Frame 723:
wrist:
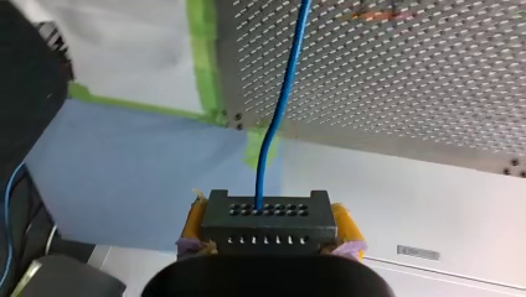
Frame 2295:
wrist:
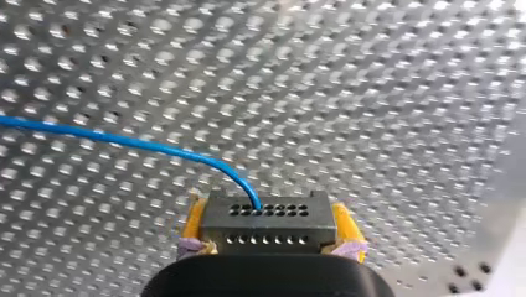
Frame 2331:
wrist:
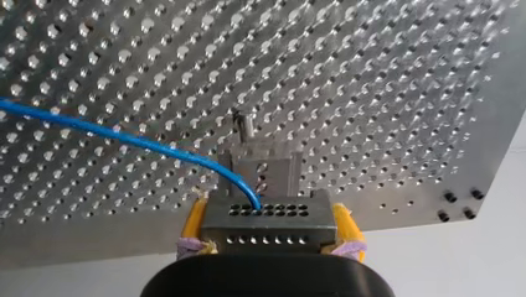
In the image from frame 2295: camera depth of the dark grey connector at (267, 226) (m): 0.115
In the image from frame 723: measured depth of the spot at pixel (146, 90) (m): 0.723
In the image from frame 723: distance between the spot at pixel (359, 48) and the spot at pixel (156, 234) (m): 0.791
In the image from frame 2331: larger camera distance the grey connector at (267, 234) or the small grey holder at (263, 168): small grey holder
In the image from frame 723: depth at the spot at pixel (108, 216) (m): 1.036
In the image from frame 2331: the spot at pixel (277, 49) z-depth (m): 0.273
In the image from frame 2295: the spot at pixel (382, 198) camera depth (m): 0.342
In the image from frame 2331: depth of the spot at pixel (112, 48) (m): 0.259
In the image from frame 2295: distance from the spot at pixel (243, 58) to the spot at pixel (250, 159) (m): 0.081
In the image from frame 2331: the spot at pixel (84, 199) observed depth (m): 0.340
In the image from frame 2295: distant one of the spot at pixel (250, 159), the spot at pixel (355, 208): spot at pixel (355, 208)
